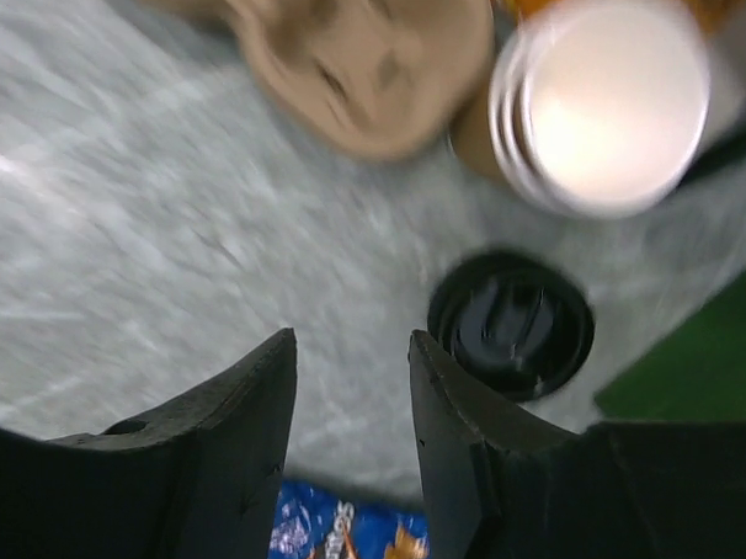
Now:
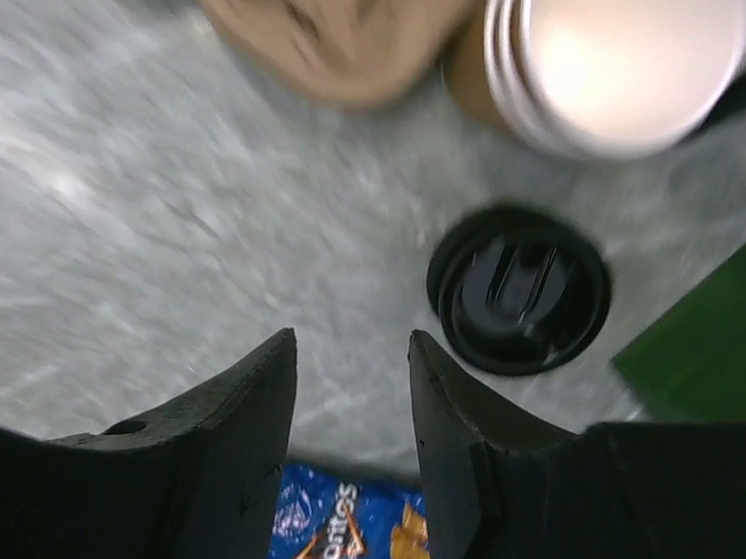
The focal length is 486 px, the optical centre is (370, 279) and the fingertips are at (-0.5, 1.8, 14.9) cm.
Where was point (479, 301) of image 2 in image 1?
[475, 335]
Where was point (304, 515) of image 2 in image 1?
[304, 530]
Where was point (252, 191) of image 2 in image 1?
[274, 226]
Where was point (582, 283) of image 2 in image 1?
[567, 323]
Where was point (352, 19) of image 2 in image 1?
[375, 85]
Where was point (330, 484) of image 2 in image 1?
[329, 502]
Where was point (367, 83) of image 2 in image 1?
[388, 140]
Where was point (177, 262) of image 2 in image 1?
[202, 287]
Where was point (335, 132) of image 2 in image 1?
[352, 177]
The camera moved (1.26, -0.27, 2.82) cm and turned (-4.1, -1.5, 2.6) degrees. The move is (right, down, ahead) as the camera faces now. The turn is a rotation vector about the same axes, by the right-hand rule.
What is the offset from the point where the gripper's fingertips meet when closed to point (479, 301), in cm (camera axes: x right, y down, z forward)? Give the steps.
In image 1: (475, 335)
Lens distortion: small
Without the rotation = (475, 335) rotated by (4.1, 1.5, -2.6) degrees = (489, 295)
Shift in x = 489 - 479 = 10 px
Pixels from centre = 489 - 370 = 119 px
Depth = (focal length × move right - pixels from centre × move ahead) / shift = (486 × 1.26 - 119 × 2.82) / 10 = (612.36 - 335.58) / 10 = 276.78 / 10 = 27.7 cm
Right of the camera = (x - centre x) × depth / focal length = (479 - 370) × 27.7 / 486 = 6.2 cm
Down from the camera = (y - centre y) × depth / focal length = (301 - 279) × 27.7 / 486 = 1.3 cm
Offset = (right, down, depth) - fingertips = (6.2, 1.3, 27.7) - (-0.5, 1.8, 14.9) = (6.7, -0.5, 12.8) cm
Between the fingers? no
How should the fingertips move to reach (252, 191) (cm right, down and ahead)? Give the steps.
In image 1: (274, 226)
Lens distortion: small
Without the rotation = (274, 226) rotated by (4.1, 1.5, -2.6) degrees = (283, 195)
Shift in x = 283 - 252 = 31 px
Pixels from centre = 283 - 370 = -87 px
Depth = (focal length × move right - pixels from centre × move ahead) / shift = (486 × 1.26 - (-87) × 2.82) / 31 = (612.36 - (-245.34)) / 31 = 857.7 / 31 = 27.7 cm
Right of the camera = (x - centre x) × depth / focal length = (252 - 370) × 27.7 / 486 = -6.7 cm
Down from the camera = (y - centre y) × depth / focal length = (191 - 279) × 27.7 / 486 = -5.0 cm
Offset = (right, down, depth) - fingertips = (-6.7, -5.0, 27.7) - (-0.5, 1.8, 14.9) = (-6.2, -6.8, 12.8) cm
Between the fingers? no
